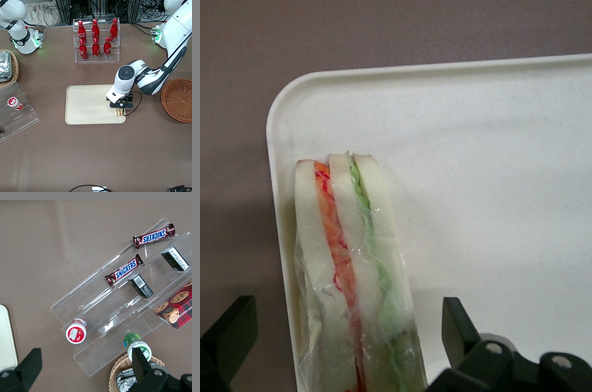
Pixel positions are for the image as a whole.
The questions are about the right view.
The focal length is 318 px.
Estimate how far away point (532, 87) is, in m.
0.192
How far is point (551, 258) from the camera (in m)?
0.207
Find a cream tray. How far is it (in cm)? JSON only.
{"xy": [504, 163], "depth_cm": 19.8}
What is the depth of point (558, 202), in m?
0.202
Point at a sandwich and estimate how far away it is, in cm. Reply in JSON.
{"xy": [353, 278], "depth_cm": 14.2}
